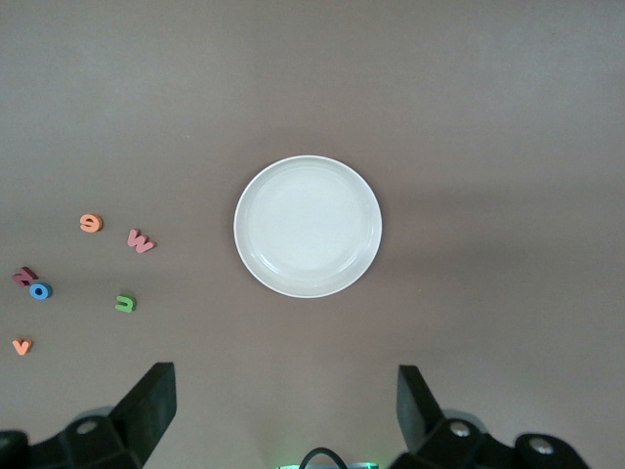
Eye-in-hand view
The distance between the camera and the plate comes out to 52.2 cm.
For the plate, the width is 19.8 cm.
